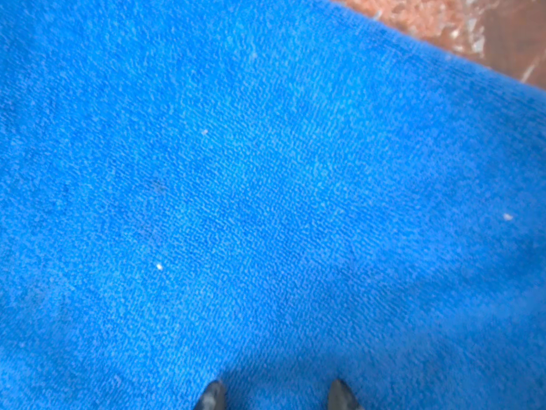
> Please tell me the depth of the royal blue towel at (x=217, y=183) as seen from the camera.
Roughly 100 mm from the viewpoint.
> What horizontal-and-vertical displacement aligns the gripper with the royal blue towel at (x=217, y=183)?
Move 17 mm left and 53 mm up to align with the royal blue towel at (x=217, y=183).
